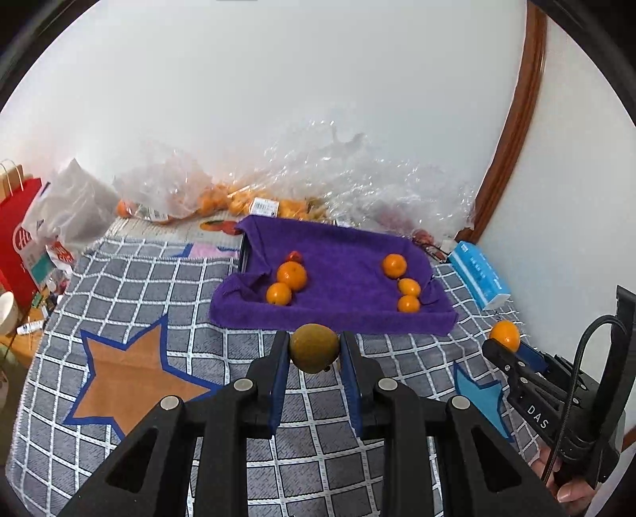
Q1. Depth check: which is nearer the camera, the purple towel tray @ 342,317 or the small greenish-yellow fruit @ 315,346? Tell me briefly.
A1. It's the small greenish-yellow fruit.

Q2. Find which of the surface at 311,422 and the surface at 223,185 lies farther from the camera. Tell me briefly.
A2. Probably the surface at 223,185.

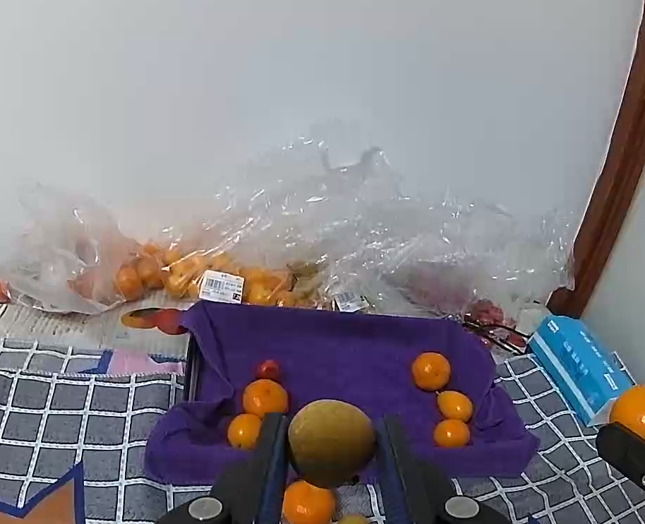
Q3. Depth check: which is nearer the camera, the brownish-green fruit @ 330,441 or the surface at 547,340? Tell me briefly.
A3. It's the brownish-green fruit @ 330,441.

Q4. Find which of the surface at 483,414 and the surface at 353,92 lies farther from the camera. Tell me briefly.
A4. Probably the surface at 353,92.

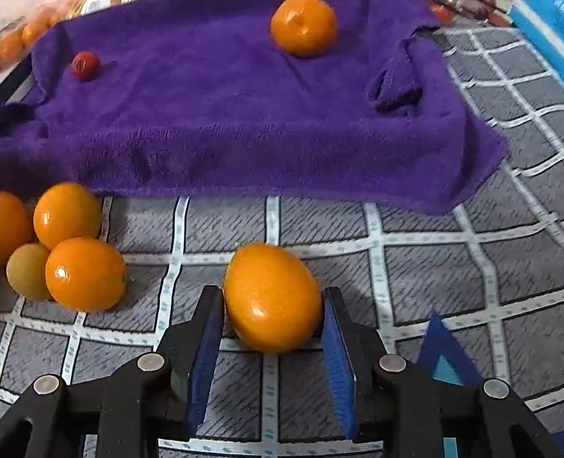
Q5. Depth check: which is nearer the camera, the oval orange fruit @ 273,299 or the small red fruit @ 85,66? Tell me briefly.
A5. It's the oval orange fruit.

Q6. Find which of the surface at 420,205 and the small orange @ 303,25 lies farther from the camera. Tell me briefly.
A6. Probably the small orange @ 303,25.

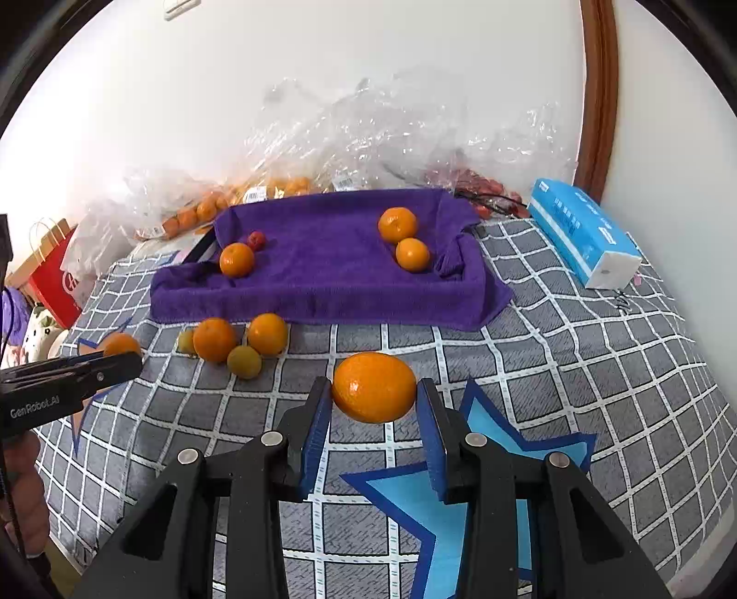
Q7. Depth check: which is nearer the camera, the broader orange fruit @ 374,386 or the surface at 410,445? Tell me briefly.
A7. It's the broader orange fruit @ 374,386.

Q8. Find which of the surface at 271,452 and the surface at 467,361 lies farther from the camera. Tell me briefly.
A8. Probably the surface at 467,361.

